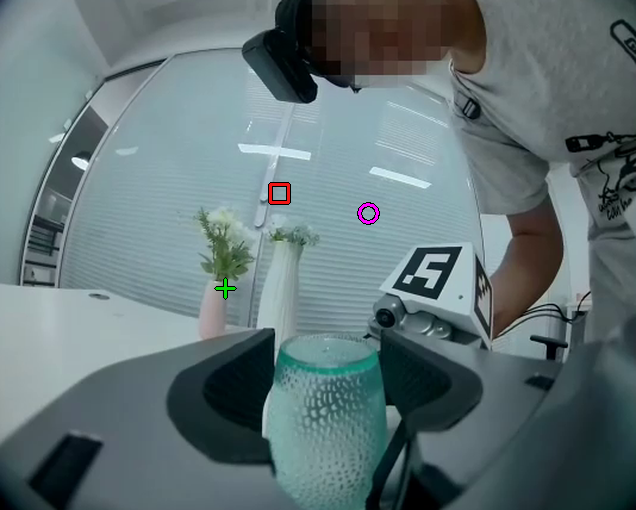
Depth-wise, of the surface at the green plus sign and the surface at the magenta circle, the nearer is the surface at the green plus sign.
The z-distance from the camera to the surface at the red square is 63.8 cm.
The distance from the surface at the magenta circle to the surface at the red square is 35.0 cm.
